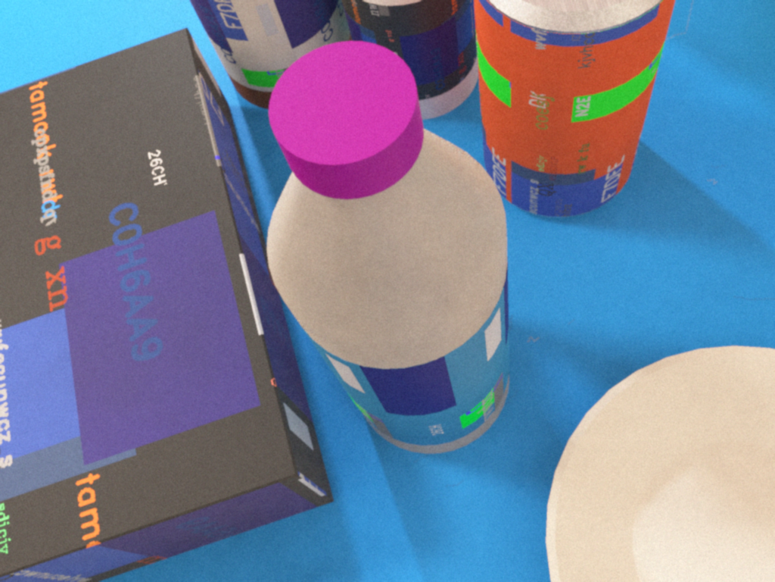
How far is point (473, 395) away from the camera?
0.250 meters

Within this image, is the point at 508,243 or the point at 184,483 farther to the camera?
the point at 508,243

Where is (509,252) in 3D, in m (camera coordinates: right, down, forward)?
(0.053, -0.017, 0.333)

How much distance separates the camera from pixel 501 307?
8.56 inches

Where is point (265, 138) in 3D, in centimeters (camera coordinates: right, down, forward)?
(-6.0, -7.5, 37.8)

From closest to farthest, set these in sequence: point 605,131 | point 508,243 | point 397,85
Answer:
point 397,85
point 605,131
point 508,243

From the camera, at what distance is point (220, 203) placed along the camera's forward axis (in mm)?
298

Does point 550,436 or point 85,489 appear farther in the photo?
point 550,436

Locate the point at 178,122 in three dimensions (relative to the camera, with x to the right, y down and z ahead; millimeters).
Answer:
(-87, -70, 318)

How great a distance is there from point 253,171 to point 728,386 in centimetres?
23.0

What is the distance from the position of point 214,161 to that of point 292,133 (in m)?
0.165

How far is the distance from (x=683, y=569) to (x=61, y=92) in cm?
31.4

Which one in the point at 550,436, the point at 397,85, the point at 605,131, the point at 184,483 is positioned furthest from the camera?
the point at 550,436

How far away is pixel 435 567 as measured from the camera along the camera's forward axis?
0.286m

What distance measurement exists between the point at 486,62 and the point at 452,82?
0.083m

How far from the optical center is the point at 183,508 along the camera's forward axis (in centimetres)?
25.2

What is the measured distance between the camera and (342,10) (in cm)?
36.1

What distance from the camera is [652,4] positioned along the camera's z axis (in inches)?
9.00

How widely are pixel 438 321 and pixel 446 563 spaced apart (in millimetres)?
137

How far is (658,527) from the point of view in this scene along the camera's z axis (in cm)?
27.6

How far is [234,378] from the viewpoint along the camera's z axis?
26.8 cm

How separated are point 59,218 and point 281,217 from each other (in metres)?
0.159

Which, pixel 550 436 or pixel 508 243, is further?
pixel 508 243
